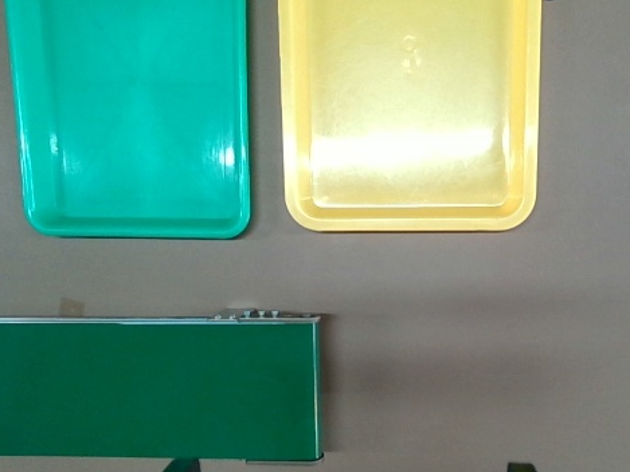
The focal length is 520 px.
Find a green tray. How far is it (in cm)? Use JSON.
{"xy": [128, 50], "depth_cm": 56.0}
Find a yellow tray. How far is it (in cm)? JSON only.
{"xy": [411, 56], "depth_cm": 55.0}
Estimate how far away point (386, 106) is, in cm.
55.9
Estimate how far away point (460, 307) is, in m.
0.588
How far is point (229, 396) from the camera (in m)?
0.544
